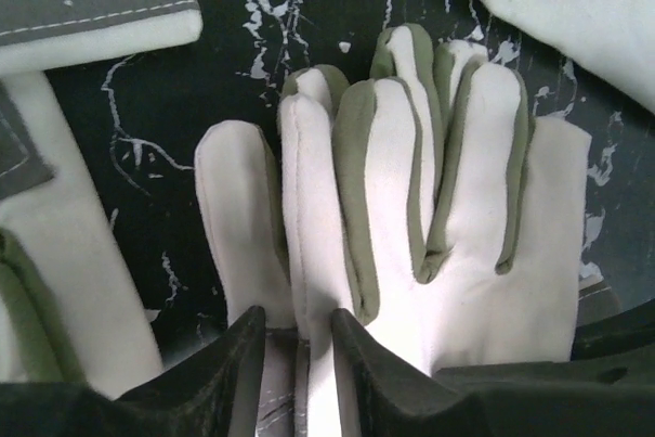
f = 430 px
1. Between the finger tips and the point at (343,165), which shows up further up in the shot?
the point at (343,165)
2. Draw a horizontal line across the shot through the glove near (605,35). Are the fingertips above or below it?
below
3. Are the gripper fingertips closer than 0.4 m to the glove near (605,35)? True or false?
true
